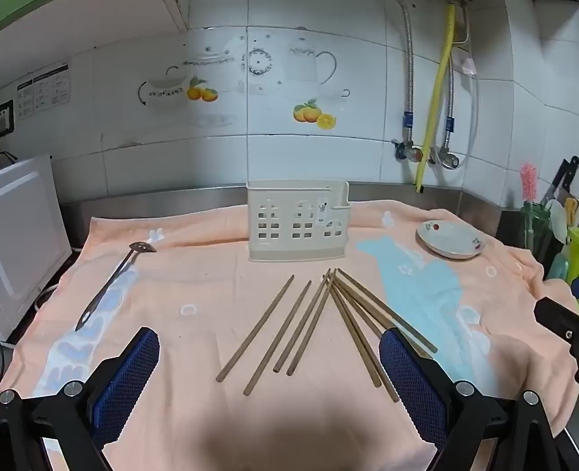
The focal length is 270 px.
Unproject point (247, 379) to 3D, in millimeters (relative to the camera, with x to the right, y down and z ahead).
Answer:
(-46, 163, 278)

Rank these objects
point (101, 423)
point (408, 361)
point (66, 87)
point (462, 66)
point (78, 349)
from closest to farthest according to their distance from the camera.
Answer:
point (101, 423)
point (408, 361)
point (78, 349)
point (66, 87)
point (462, 66)

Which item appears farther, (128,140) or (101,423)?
(128,140)

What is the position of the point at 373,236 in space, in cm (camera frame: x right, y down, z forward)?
(20.7, 0.2, 65.2)

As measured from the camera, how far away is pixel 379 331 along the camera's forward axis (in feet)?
1.167

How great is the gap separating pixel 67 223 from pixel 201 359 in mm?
506

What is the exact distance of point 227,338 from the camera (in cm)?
33.5

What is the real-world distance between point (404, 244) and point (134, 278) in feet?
1.918

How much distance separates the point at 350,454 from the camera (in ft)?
0.647

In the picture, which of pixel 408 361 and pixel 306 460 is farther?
pixel 306 460

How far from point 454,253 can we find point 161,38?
30.77 inches

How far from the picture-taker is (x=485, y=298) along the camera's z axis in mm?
417

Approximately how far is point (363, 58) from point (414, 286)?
515 millimetres

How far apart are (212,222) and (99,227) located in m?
0.273

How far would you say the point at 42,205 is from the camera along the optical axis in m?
0.371

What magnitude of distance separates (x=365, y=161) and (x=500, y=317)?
0.467 metres

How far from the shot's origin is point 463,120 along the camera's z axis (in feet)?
2.114

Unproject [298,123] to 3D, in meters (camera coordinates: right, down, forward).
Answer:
(0.024, -0.248, 0.574)

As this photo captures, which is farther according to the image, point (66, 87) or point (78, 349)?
point (66, 87)

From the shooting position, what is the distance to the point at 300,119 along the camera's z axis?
0.571 m

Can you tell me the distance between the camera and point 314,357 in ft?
1.032

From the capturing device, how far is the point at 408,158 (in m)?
0.619

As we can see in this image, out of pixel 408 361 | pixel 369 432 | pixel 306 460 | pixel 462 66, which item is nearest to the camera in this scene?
pixel 408 361
